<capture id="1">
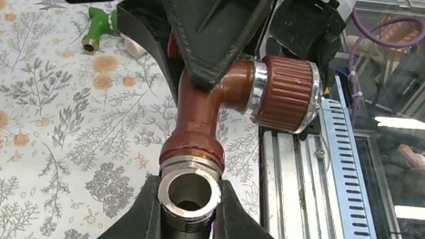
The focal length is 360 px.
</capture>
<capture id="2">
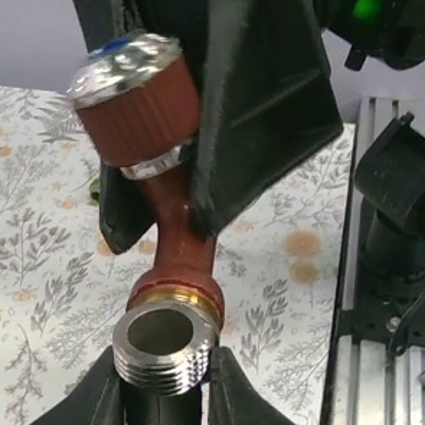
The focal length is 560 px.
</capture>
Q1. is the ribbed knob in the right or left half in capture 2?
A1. left

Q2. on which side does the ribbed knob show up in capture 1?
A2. right

